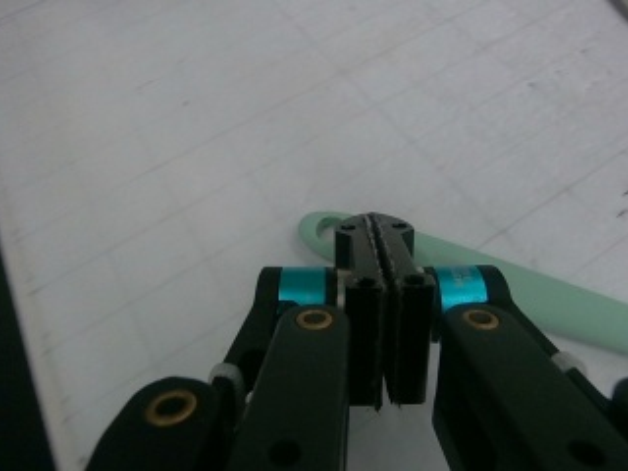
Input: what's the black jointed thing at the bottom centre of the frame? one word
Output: Gripper
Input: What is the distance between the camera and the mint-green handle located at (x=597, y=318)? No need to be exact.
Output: 10 cm
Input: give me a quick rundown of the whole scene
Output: A black gripper with bright teal bands reaches in from the bottom, its two jaws together or nearly so. Behind it, a pale green handle-like item with a hole in its rounded end runs off the right side. Both are over a whitish surface marked with faint grid lines.
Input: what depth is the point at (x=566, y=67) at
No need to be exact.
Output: 14 cm
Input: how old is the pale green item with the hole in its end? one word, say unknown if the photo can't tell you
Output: Unknown
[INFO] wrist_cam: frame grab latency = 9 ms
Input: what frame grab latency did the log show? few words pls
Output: 9 ms
